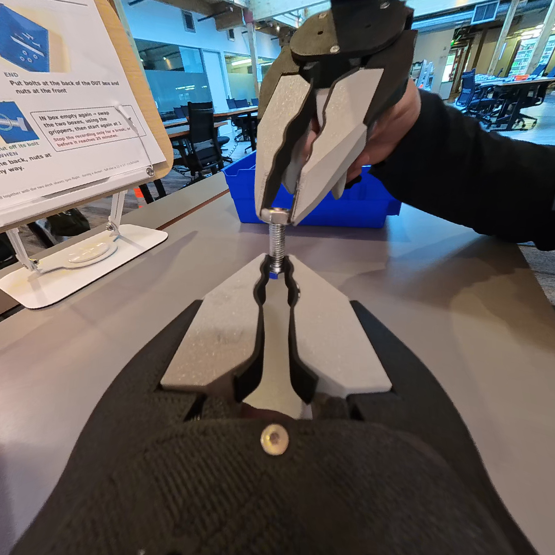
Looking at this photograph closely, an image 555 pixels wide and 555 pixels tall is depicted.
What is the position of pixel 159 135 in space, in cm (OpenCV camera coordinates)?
(-19.3, -23.2, 38.1)

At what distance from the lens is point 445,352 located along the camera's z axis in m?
0.204

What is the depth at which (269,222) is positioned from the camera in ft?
0.427

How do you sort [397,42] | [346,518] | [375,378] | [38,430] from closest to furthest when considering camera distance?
1. [346,518]
2. [375,378]
3. [397,42]
4. [38,430]

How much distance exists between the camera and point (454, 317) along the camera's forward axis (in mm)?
233

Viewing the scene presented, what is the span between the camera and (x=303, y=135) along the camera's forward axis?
0.170 m

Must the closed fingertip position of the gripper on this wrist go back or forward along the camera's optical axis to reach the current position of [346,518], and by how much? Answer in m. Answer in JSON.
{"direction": "back", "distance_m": 0.113}

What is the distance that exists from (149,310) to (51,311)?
5.36 inches

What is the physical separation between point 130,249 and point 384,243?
1.401 feet

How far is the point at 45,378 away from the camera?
22.2cm

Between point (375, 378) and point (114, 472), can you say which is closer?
point (114, 472)

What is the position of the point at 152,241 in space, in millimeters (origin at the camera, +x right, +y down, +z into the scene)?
(-231, -67, 430)

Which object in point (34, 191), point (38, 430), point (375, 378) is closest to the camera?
point (375, 378)

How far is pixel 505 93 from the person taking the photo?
14.161 feet

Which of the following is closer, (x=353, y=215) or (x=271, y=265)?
(x=271, y=265)

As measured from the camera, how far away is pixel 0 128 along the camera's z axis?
0.239m

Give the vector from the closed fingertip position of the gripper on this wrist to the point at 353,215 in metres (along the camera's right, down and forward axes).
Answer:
(0.126, -0.087, 0.232)

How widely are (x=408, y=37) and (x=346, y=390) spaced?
7.61 inches

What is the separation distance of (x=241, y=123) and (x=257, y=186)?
4.965 m

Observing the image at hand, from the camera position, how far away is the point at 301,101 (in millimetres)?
145

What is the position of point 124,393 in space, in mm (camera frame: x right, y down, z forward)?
(-41, 31, 62)

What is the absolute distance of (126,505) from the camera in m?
0.041

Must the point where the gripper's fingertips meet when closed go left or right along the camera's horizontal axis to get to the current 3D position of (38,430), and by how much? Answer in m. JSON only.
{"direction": "left", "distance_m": 0.189}

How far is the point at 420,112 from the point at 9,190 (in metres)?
0.410

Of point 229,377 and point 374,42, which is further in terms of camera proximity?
point 374,42

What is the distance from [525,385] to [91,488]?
0.263m

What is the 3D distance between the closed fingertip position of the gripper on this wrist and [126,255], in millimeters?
355
